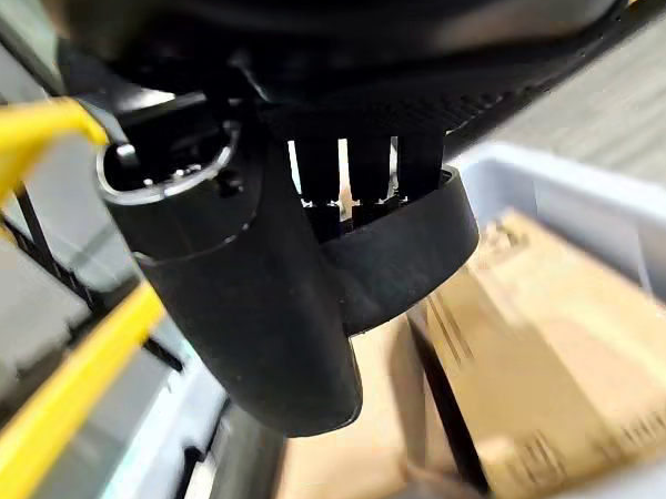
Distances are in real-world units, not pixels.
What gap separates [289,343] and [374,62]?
0.178 ft

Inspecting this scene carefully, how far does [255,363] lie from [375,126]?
0.183ft

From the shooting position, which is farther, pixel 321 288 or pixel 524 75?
pixel 321 288

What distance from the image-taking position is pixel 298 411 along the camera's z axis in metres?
0.081

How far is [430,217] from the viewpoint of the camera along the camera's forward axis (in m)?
0.088

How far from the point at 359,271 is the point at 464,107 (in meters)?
0.041

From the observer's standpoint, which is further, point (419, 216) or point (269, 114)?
point (419, 216)

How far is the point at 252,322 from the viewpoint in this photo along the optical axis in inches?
2.67

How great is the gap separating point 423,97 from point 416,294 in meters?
0.049

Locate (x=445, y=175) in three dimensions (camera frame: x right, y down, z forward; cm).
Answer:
(3.2, -2.1, 9.8)

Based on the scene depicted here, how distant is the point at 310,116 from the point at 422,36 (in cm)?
2.4

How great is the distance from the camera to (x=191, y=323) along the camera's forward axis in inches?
2.68

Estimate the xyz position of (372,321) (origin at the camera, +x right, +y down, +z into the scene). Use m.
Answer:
(0.010, 0.018, 0.084)

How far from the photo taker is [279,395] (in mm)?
78

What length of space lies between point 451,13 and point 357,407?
3.42 inches

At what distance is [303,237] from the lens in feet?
0.229

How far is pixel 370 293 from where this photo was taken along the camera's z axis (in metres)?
0.083

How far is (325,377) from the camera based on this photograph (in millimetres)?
78

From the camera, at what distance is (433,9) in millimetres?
46

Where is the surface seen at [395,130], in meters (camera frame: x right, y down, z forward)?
(0.013, -0.025, 0.071)
